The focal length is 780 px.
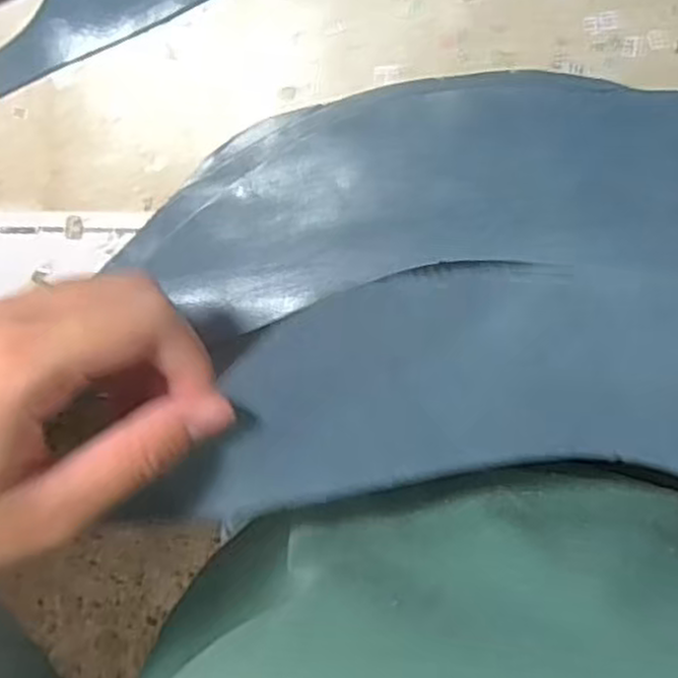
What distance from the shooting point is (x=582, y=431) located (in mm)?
251

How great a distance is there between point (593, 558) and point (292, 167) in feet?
0.526

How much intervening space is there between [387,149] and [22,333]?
0.438 feet

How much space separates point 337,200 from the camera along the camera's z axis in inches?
10.89

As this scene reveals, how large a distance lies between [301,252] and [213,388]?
0.215 ft

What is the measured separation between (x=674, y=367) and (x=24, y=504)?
0.623 feet

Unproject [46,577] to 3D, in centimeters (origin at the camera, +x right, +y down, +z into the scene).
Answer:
(-46.1, 36.5, 133.7)

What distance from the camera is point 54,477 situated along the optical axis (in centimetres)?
22.0

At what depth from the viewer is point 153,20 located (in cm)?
29.8

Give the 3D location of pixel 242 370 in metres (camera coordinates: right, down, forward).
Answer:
(-0.029, 0.008, 0.244)

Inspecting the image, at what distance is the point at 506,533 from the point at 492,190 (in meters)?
0.113

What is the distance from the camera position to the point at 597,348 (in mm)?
246

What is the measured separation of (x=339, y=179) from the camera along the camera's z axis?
0.276m

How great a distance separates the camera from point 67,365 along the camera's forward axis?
0.700 feet

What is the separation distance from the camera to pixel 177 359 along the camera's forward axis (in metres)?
0.235

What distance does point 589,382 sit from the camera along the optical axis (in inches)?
9.77

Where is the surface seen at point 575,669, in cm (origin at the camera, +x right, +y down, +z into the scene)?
(5.5, 7.3, 18.9)
